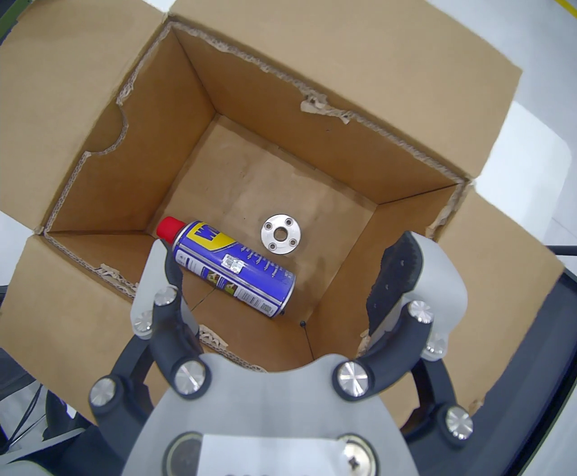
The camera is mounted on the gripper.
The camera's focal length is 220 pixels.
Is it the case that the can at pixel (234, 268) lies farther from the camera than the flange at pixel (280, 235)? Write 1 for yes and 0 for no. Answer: 0
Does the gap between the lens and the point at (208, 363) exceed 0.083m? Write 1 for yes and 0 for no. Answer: 0
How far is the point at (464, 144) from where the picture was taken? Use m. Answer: 0.170m
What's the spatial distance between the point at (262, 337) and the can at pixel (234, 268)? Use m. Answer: 0.085m
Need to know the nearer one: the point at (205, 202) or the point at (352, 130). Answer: The point at (352, 130)
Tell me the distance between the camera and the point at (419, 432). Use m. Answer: 0.060m
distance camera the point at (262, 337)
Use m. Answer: 0.233m
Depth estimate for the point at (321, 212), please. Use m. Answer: 0.326m
